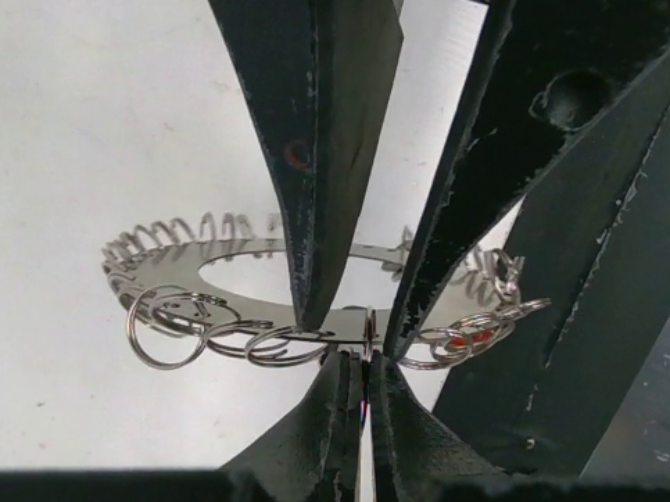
Operator: Would the spot at pixel (630, 214) be farther from the viewpoint than the spot at pixel (595, 13)? (Y/N)
Robot: Y
Operator: Range to the spot at pixel (181, 140), in cm?
Robot: 38.2 cm
Operator: How far off is the spot at pixel (588, 355) from whoever took this picture, in cm?
Robot: 40.2 cm
Operator: What's the distance from my viewpoint to the spot at pixel (558, 272), in cm?
Robot: 38.9 cm
Operator: Quick one: depth of the spot at pixel (119, 106), in cm?
Robot: 37.9 cm
Operator: Compute the norm of the vector from the spot at pixel (630, 214) to the spot at pixel (558, 272). I need it in cm.
Robot: 5.8 cm
